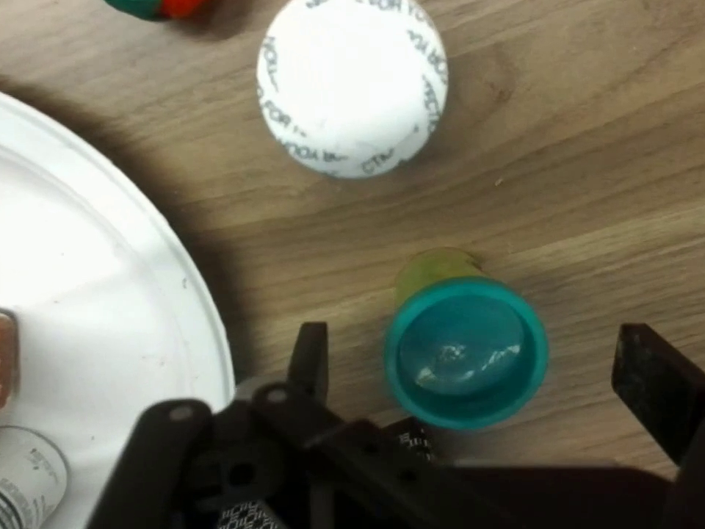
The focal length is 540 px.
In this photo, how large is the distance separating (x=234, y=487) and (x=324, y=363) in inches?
1.51

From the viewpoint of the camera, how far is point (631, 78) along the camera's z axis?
18.7 centimetres

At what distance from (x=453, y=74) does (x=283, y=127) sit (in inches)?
3.83

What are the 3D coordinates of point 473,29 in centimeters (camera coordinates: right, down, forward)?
(4.1, -8.0, 18.3)

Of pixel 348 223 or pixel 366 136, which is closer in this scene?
pixel 366 136

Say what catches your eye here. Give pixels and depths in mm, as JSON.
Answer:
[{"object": "green tub", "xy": [461, 364], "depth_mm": 177}]

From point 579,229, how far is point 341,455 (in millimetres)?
154

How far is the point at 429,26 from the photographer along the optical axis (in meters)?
0.11

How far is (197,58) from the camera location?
0.620 feet

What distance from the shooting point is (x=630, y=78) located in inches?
7.35

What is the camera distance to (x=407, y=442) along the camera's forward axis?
21.5 cm

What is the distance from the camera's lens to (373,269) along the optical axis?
213 mm

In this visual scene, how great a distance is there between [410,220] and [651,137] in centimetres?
9.3

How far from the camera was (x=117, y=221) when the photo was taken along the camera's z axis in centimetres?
18.6

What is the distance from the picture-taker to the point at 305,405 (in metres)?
0.11

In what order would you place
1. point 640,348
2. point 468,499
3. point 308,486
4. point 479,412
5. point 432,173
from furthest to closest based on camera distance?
point 432,173 > point 479,412 > point 640,348 > point 308,486 > point 468,499

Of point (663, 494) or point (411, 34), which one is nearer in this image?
point (663, 494)

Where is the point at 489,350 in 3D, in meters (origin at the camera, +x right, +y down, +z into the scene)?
(0.045, 0.028, 0.175)
